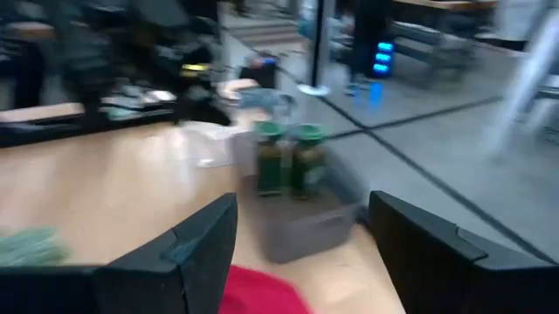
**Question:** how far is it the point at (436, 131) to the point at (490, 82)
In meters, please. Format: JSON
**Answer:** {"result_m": 1.760}

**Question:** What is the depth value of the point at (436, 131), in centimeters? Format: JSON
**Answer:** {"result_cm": 247.5}

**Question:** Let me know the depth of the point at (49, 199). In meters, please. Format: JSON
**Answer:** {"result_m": 0.445}

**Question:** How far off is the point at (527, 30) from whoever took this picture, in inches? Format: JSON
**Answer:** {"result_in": 141.4}

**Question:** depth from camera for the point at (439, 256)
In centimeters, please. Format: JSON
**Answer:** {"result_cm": 6.8}

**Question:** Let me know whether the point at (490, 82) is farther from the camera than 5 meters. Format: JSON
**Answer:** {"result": false}

